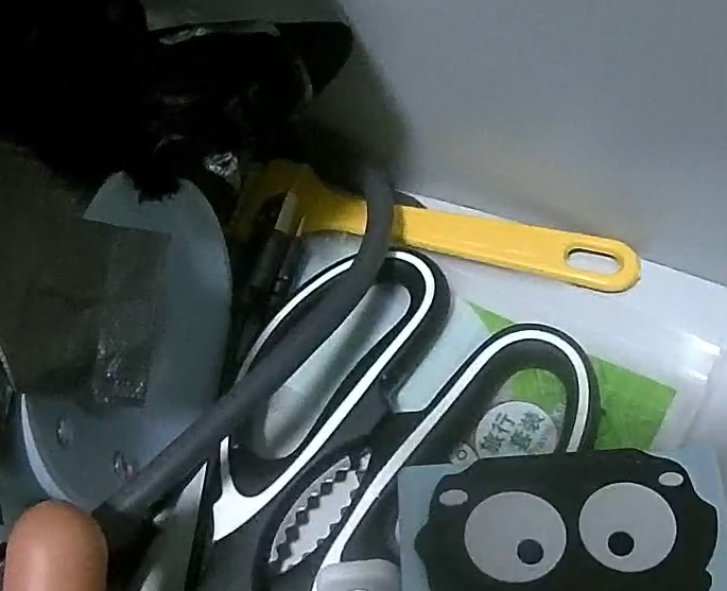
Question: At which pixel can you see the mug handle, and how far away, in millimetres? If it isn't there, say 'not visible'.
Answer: not visible

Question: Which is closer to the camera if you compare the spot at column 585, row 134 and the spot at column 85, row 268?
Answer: spot at column 85, row 268

